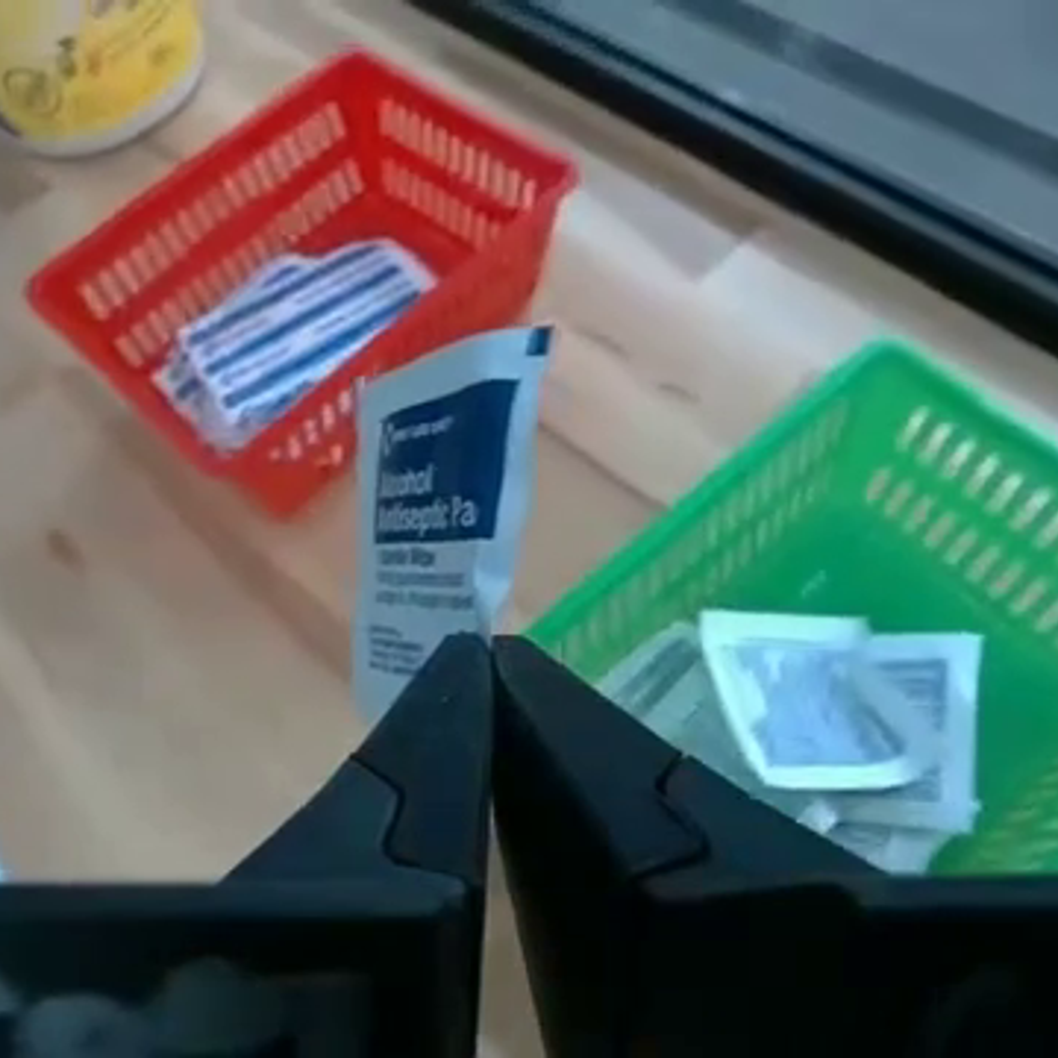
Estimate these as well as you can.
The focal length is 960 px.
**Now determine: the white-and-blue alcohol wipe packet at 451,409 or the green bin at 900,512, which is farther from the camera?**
The green bin.

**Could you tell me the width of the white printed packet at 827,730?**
That'd be about 45 mm.

